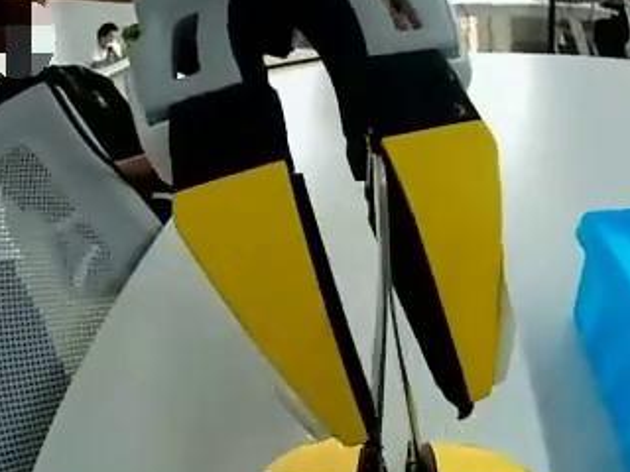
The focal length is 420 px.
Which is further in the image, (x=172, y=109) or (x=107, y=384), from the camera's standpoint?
(x=107, y=384)

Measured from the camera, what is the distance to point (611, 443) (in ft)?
0.36

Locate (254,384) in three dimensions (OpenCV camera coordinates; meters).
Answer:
(-0.029, 0.065, 0.176)

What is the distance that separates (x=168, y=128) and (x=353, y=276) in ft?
0.53

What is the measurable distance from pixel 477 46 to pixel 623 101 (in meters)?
3.04

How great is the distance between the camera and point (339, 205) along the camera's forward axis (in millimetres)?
286

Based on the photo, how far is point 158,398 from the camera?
17.9cm

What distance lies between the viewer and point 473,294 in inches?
2.37

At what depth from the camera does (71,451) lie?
0.16 metres

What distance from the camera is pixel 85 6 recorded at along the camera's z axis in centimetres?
335.3

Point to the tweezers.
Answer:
[384, 303]

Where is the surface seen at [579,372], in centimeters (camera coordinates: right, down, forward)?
(10.7, 5.7, 13.9)

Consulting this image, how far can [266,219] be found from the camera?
6.3 centimetres

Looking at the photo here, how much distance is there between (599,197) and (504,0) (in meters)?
2.23

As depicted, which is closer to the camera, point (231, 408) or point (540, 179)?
point (231, 408)

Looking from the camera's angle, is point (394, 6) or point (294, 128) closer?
point (394, 6)

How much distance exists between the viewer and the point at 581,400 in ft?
0.42

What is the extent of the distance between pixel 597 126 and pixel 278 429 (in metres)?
0.38
